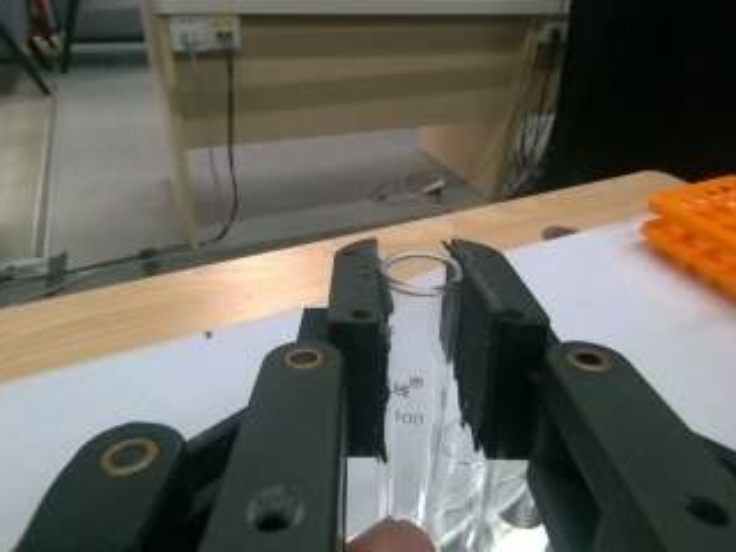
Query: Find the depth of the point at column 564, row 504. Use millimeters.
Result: 71
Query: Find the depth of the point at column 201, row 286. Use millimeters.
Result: 388
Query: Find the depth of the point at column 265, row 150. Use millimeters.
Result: 2302
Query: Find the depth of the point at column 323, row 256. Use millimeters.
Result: 432
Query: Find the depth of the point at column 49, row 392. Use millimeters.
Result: 269
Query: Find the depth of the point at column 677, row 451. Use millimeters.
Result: 56
